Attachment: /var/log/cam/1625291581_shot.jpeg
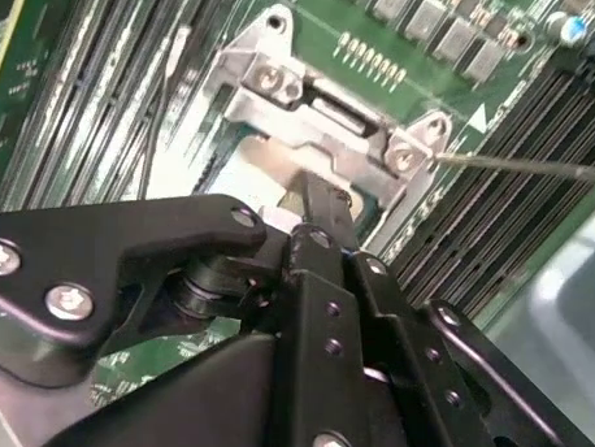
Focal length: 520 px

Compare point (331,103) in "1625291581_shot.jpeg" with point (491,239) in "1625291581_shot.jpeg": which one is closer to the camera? Point (331,103) in "1625291581_shot.jpeg"
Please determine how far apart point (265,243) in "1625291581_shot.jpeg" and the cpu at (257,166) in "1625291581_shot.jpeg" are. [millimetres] 40 mm
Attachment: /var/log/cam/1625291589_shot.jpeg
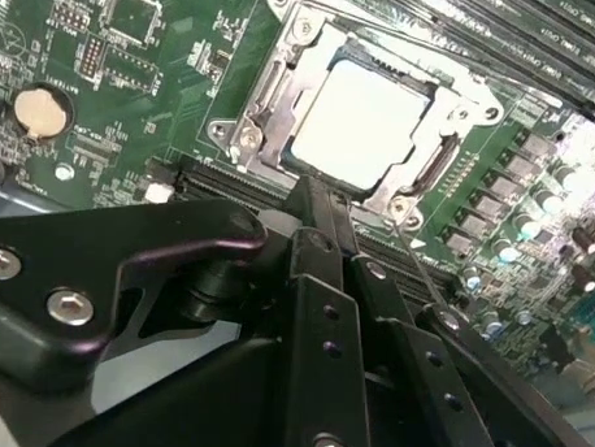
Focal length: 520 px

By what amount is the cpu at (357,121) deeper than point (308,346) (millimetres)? 122 mm
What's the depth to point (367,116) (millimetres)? 202 mm
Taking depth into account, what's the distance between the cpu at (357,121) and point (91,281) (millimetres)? 147 mm
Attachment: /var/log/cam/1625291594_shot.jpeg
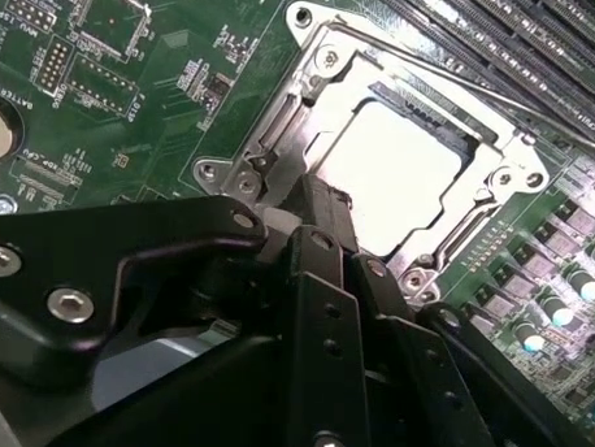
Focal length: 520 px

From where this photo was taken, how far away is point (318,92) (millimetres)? 155 mm
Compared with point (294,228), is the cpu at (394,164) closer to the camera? No
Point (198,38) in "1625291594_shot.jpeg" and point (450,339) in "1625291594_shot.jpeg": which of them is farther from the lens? Point (198,38) in "1625291594_shot.jpeg"
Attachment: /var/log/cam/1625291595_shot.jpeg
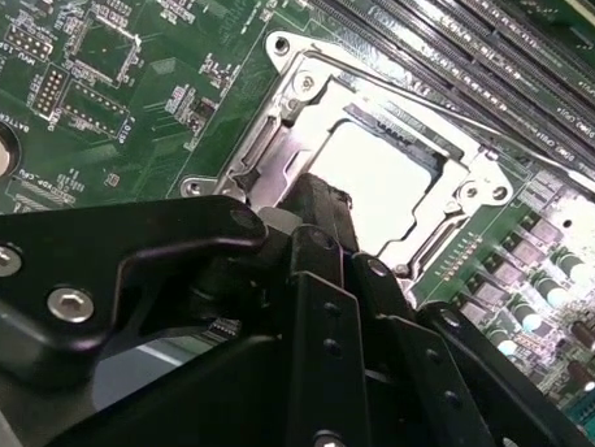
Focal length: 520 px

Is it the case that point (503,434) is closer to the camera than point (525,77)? Yes
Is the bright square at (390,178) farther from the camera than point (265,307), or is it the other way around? The bright square at (390,178)
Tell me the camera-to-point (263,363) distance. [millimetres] 82 mm
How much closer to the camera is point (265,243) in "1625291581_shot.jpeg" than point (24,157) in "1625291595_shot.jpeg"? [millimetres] 52 mm
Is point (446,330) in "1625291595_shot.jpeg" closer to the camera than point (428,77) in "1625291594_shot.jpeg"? Yes
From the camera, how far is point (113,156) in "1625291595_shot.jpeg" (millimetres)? 174 mm
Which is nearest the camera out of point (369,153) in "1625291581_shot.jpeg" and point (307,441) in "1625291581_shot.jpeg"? Point (307,441) in "1625291581_shot.jpeg"
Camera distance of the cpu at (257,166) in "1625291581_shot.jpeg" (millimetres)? 153 mm
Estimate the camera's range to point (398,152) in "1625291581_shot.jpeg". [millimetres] 154 mm
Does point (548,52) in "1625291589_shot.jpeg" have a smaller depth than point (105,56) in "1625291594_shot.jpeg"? No
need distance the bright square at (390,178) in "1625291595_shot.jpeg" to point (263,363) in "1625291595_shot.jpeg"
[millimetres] 108 mm
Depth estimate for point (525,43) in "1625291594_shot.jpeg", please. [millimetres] 156 mm
